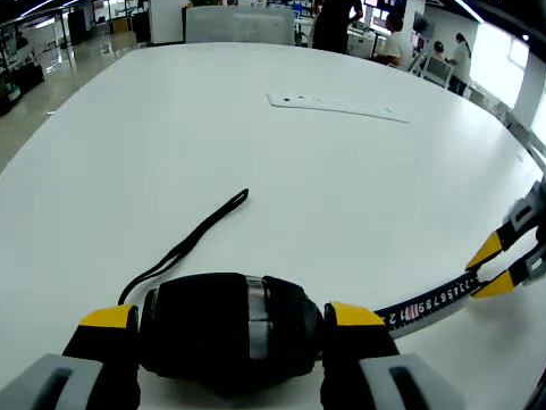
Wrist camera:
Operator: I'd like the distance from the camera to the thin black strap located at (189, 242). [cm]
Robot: 18.7 centimeters
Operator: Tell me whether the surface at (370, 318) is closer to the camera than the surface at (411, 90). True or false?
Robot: true
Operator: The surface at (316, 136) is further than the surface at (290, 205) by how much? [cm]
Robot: 9.4 centimeters
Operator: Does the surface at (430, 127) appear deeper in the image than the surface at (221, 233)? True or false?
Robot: true
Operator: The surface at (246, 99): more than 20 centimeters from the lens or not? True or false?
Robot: true
